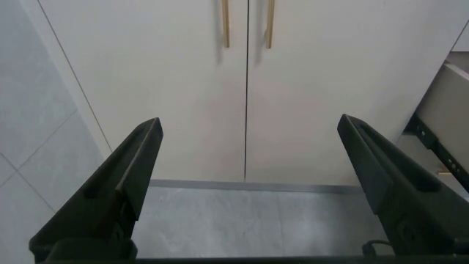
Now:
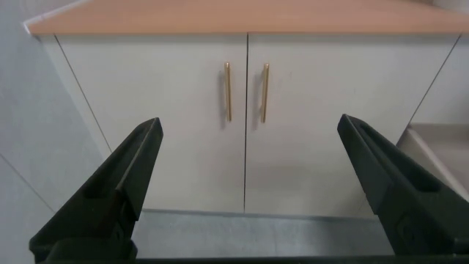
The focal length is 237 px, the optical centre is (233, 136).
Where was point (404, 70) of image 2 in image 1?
out of view
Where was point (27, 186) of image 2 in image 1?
out of view
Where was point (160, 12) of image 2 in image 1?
out of view
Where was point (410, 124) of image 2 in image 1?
[447, 55]
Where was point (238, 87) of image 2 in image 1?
[238, 0]
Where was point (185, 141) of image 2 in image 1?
[175, 82]
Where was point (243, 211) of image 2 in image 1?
[244, 180]
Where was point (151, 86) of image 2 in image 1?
[130, 2]
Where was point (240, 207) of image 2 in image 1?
[240, 177]
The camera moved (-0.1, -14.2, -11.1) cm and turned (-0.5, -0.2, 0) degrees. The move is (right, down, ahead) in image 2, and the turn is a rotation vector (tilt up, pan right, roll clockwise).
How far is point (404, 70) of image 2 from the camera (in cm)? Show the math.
In image 1: out of view, so can't triangulate
Depth: about 49.1 cm
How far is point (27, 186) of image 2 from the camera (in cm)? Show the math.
In image 1: out of view, so can't triangulate
Depth: about 48.1 cm
